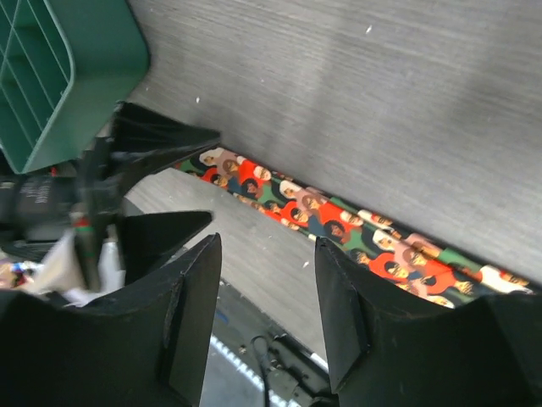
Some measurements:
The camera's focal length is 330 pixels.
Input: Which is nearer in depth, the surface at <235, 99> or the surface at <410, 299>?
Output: surface at <410, 299>
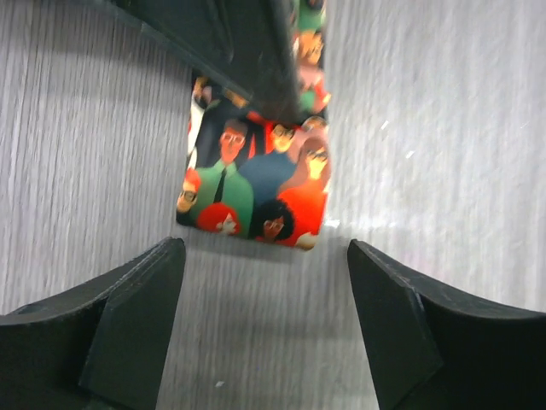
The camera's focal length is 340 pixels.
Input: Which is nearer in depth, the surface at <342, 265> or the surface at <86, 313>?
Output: surface at <86, 313>
